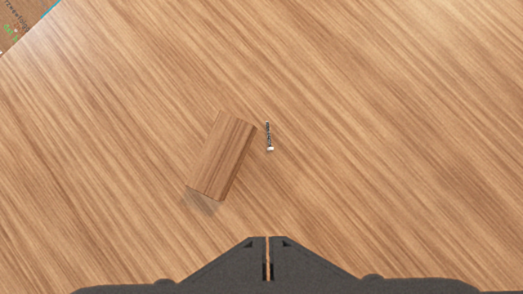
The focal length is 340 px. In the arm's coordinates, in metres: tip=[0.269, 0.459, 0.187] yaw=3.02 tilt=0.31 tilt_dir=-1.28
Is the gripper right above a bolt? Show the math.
Bolt: at (269, 136)
Where the gripper would land: (293, 201)
Gap right in the image ≈ -0.019 m
Gap up in the image ≈ 0.056 m
Image right, in the arm's axes = (cos(yaw), sin(yaw)) = (cos(3.02), sin(3.02)) = (-0.993, 0.121)
Image up, in the arm's axes = (-sin(yaw), cos(yaw)) = (-0.121, -0.993)
Move = gap right × image right + gap up × image up = -0.019 × (-0.993, 0.121) + 0.056 × (-0.121, -0.993) = (0.012, -0.058) m
Goal = tip + move = (0.269, 0.459) + (0.012, -0.058) = (0.281, 0.401) m
Distance to move = √(0.012² + (-0.058)²) = 0.059 m
Lined up (within 0.02 m)? 0.059 ≥ 0.02, so no
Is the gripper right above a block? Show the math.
Block: at (221, 156)
Where the gripper would land: (293, 201)
Gap right in the image ≈ -0.056 m
Gap up in the image ≈ 0.038 m
Image right, in the arm's axes = (cos(yaw), sin(yaw)) = (cos(3.02), sin(3.02)) = (-0.993, 0.121)
Image up, in the arm's axes = (-sin(yaw), cos(yaw)) = (-0.121, -0.993)
Move = gap right × image right + gap up × image up = -0.056 × (-0.993, 0.121) + 0.038 × (-0.121, -0.993) = (0.051, -0.045) m
Goal = tip + move = (0.269, 0.459) + (0.051, -0.045) = (0.320, 0.414) m
Distance to move = √(0.051² + (-0.045)²) = 0.068 m
Lined up (within 0.02 m)? 0.068 ≥ 0.02, so no
